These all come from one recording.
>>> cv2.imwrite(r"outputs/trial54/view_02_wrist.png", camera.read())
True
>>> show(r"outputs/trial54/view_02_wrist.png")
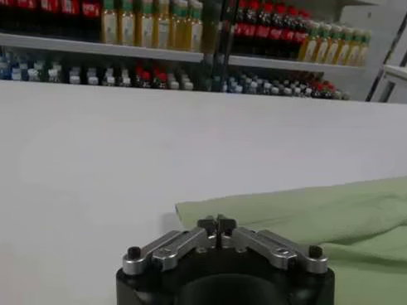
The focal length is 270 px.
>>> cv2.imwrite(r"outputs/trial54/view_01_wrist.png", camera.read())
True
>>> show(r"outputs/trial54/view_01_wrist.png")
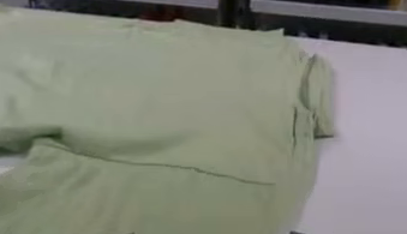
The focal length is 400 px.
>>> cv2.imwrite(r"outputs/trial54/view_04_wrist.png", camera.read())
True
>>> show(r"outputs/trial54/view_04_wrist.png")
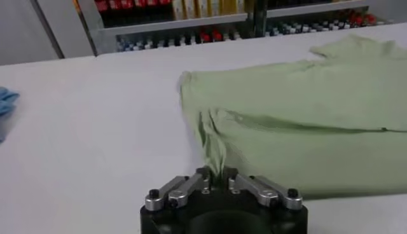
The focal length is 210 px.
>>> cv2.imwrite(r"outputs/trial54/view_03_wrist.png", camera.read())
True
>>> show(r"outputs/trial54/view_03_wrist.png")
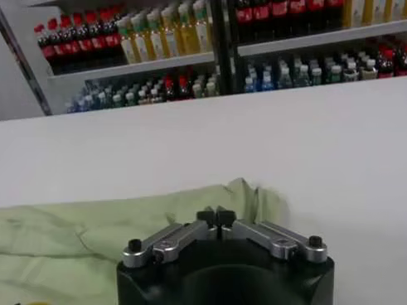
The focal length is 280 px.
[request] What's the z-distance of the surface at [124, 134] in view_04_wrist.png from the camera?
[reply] 350 millimetres
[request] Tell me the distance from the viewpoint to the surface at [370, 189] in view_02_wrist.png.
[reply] 372 millimetres
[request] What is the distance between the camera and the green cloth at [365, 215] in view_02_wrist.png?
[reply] 314 millimetres
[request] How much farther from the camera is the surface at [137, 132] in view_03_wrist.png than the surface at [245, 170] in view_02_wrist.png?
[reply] 158 millimetres
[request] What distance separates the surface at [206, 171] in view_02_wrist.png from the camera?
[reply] 346 millimetres
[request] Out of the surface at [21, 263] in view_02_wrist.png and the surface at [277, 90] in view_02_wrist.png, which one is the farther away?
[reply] the surface at [277, 90] in view_02_wrist.png
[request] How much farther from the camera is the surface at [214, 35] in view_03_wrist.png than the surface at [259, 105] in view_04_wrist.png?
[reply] 725 millimetres
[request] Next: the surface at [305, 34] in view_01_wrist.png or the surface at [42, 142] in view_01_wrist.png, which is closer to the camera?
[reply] the surface at [42, 142] in view_01_wrist.png
